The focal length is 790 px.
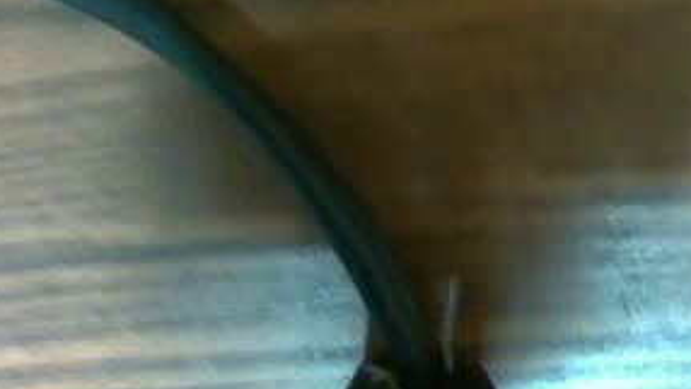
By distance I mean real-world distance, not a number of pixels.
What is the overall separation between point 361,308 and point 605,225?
0.100ft

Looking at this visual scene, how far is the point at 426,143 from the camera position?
8.4cm

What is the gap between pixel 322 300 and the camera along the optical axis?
97mm

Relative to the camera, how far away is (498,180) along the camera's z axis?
0.09 m

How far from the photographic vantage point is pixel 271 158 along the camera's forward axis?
88mm

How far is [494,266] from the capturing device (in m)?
0.09

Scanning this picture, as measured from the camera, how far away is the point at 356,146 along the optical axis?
8.6 cm

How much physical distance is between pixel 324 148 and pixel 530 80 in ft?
0.08

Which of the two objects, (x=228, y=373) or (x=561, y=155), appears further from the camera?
(x=228, y=373)

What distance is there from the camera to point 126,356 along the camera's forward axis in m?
0.10

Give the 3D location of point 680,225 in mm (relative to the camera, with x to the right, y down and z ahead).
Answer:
(37, 4, 84)

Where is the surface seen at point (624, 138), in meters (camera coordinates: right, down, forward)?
(0.030, -0.006, 0.080)

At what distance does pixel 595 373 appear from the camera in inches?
3.76

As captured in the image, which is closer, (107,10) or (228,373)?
(107,10)

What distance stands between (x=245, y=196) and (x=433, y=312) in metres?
0.03

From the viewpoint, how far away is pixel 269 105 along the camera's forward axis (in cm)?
8.5

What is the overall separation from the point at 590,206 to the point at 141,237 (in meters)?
0.05

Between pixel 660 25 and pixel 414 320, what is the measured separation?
44 mm

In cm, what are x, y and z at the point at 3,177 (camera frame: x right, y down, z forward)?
(-3.9, -0.2, 9.5)
